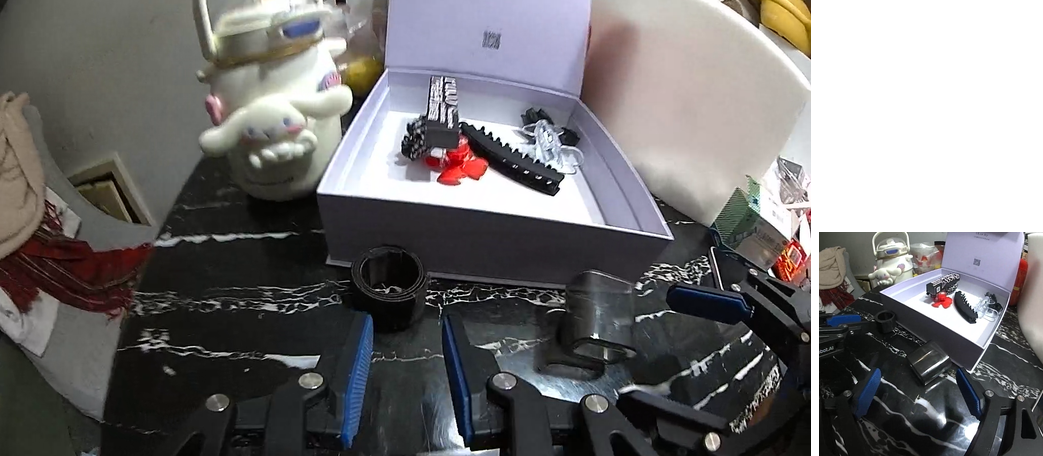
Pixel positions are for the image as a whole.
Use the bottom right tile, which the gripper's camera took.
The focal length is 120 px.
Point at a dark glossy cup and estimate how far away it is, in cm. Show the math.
Position in the image: (928, 365)
Opposite edges: (913, 372), (943, 350)
Apparent span = √((943 − 913)² + (372 − 350)²) = 37 px
True span ≈ 4.5 cm
Distance from the camera = focal length × true span ÷ apparent span = 120 × 4.5 ÷ 37 = 14.6 cm
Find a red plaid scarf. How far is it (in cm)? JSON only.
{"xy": [835, 295], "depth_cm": 67.1}
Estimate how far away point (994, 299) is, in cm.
25.1
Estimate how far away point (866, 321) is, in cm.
16.2
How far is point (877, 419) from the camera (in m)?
0.123
